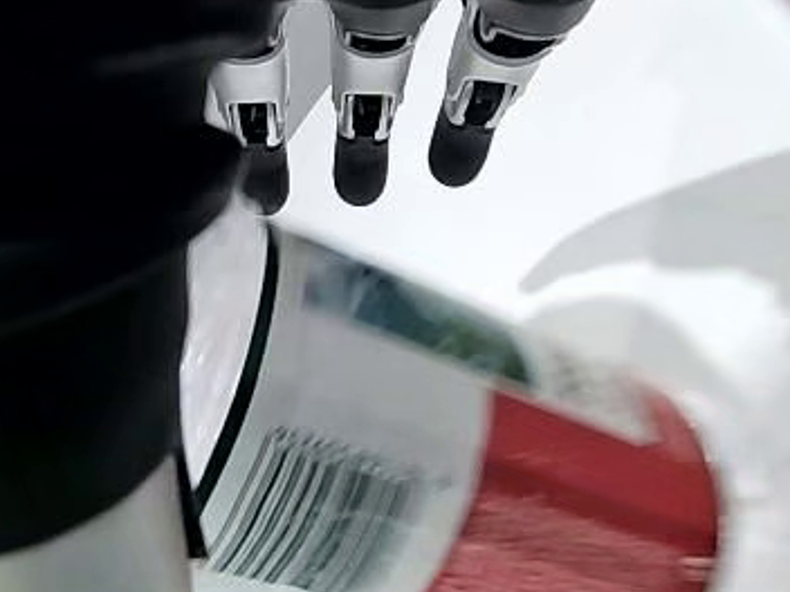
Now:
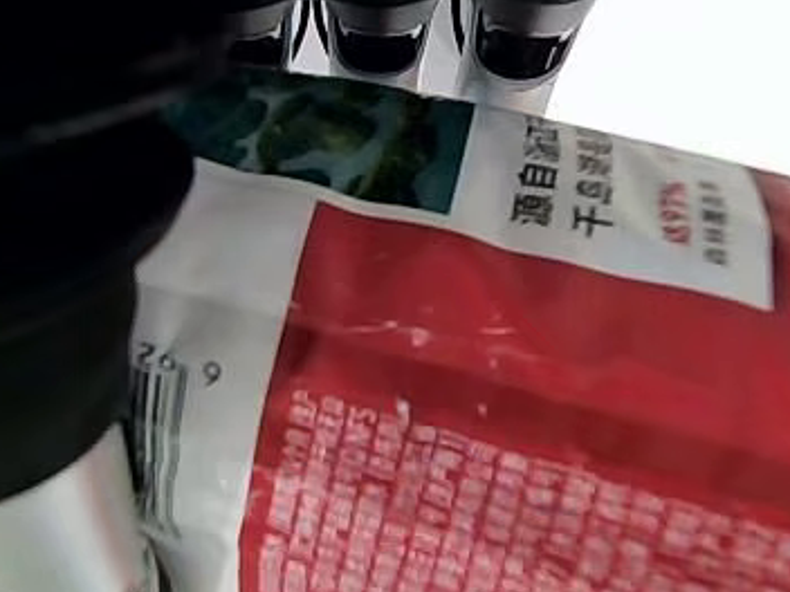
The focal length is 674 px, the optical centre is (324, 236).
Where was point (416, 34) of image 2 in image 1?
on the gripper
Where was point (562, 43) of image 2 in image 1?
on the gripper
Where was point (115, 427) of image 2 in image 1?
on the gripper
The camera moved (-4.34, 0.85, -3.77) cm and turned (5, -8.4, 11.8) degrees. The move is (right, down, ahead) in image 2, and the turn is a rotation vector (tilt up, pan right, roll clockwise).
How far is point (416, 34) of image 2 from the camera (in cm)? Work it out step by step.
Match in image 1: it moves with the camera, so can't triangulate
Depth ≈ 11.5 cm
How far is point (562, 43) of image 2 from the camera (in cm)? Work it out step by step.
Match in image 1: it moves with the camera, so can't triangulate
Depth ≈ 10.7 cm
